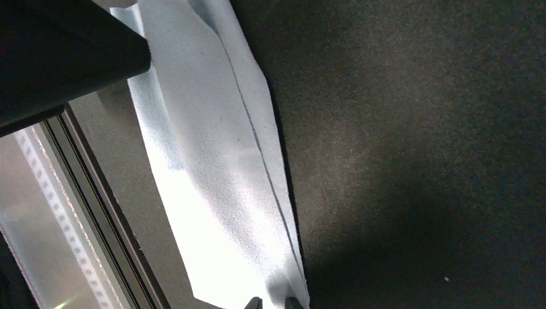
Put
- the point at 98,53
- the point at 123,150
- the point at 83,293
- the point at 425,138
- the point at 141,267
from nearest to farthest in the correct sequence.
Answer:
the point at 425,138, the point at 98,53, the point at 123,150, the point at 141,267, the point at 83,293

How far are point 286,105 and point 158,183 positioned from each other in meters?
0.081

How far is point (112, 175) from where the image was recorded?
0.166m

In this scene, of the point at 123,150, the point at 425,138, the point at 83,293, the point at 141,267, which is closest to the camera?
the point at 425,138

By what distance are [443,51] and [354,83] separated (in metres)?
0.020

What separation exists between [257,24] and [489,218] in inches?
3.00

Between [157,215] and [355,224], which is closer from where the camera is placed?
[355,224]

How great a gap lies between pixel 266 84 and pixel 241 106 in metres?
0.012

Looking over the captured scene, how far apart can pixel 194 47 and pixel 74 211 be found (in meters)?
0.197

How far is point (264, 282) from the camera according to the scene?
0.110 meters

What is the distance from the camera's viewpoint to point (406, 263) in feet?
0.250

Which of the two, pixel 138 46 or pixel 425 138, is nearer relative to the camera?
pixel 425 138

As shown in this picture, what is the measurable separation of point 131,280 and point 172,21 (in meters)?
0.189

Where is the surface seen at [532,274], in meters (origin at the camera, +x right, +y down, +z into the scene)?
(0.057, 0.026, 0.060)

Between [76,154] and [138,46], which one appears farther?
[76,154]

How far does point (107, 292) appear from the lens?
0.235m

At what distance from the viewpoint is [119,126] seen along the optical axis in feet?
0.473

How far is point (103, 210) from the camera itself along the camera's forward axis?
0.639 feet

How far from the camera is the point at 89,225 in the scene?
0.721ft

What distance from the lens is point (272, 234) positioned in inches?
3.95

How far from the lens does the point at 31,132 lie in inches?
8.82

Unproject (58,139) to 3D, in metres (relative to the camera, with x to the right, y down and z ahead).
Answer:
(-0.155, -0.012, 0.203)

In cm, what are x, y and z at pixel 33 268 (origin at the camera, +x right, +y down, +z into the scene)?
(-36.7, 17.5, 42.8)
